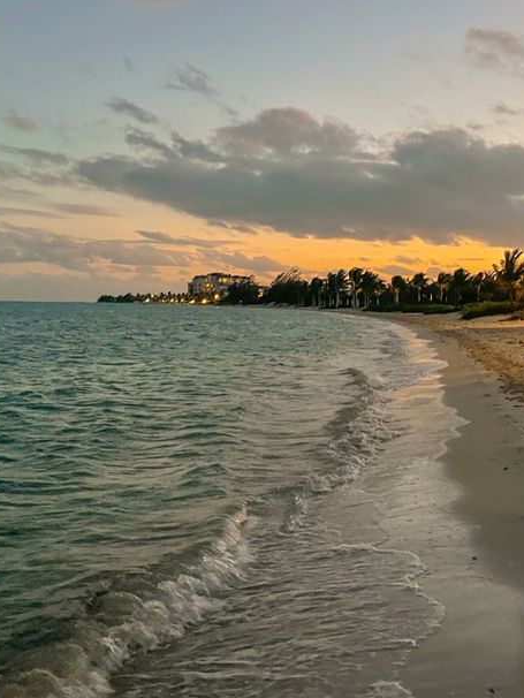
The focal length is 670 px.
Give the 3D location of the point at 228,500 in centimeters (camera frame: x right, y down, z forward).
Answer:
(-45, 216, 975)

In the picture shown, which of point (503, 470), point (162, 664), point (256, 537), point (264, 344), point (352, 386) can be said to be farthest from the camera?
point (264, 344)

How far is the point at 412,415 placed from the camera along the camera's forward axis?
16.0m

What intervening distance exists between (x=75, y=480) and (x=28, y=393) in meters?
12.4

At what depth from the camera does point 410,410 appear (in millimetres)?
16800

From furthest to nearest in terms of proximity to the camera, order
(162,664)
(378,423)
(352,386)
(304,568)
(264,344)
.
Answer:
(264,344) → (352,386) → (378,423) → (304,568) → (162,664)

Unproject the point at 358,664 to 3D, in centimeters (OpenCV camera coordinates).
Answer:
(71, 225, 489)

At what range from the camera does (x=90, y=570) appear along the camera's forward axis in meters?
7.36

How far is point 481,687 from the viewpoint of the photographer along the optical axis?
4329mm

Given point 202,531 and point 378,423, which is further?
point 378,423

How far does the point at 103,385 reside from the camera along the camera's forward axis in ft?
80.7

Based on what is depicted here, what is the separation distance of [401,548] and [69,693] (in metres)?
3.62

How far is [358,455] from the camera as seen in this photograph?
1196 cm

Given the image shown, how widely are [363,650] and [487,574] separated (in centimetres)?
177

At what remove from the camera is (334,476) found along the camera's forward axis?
34.9ft

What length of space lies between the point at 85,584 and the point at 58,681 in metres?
1.88

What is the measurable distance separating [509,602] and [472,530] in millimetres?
1964

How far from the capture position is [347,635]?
535cm

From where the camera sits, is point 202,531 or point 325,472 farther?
point 325,472

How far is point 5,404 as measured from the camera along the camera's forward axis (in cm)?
2049

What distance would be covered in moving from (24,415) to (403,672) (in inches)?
618

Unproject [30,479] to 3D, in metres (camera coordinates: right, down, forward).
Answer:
(-3.85, 2.18, 11.72)

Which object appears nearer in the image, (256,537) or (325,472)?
(256,537)
